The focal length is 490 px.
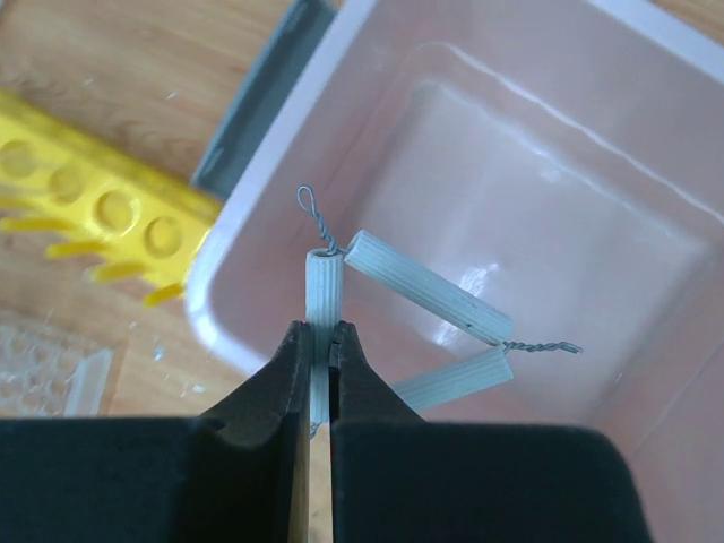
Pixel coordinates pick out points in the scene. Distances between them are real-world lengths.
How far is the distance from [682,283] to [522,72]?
7.31 inches

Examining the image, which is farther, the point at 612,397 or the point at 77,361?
the point at 77,361

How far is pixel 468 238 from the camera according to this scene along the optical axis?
342mm

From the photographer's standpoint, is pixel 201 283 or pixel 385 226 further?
pixel 385 226

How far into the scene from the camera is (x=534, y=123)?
12.43 inches

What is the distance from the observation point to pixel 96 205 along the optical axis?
26.6cm

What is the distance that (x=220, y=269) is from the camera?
211mm

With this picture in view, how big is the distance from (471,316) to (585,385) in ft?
0.798

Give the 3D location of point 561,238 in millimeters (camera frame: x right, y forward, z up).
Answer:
(137, 338, 23)

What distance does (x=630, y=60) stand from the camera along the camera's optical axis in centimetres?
20.9

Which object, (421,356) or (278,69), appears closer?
(278,69)

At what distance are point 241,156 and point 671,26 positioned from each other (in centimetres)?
18.0

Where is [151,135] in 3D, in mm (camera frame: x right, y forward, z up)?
(-155, 350, 100)

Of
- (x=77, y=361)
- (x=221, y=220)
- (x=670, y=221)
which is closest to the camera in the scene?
(x=221, y=220)

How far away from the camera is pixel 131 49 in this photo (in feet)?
1.129

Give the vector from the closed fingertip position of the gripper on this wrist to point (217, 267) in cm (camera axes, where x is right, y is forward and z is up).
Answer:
(-5.2, 6.0, 2.0)

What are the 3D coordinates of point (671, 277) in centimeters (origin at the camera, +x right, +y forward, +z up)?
(21.1, 33.7, -0.4)

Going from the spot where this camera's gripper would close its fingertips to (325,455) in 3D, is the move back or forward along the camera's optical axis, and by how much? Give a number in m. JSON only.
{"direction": "back", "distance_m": 0.106}

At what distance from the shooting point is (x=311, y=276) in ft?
0.442

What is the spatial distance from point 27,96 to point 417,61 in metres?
0.289

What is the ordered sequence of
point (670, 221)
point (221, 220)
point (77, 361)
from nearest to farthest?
1. point (221, 220)
2. point (670, 221)
3. point (77, 361)

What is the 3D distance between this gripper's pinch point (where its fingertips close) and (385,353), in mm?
173

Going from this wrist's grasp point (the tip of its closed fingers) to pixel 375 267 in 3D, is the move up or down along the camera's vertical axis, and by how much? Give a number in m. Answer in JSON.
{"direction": "up", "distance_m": 0.020}

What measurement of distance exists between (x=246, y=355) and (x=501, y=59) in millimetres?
211

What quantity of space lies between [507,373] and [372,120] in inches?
8.20

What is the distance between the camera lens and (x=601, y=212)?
33.4 centimetres

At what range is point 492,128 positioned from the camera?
0.332 metres
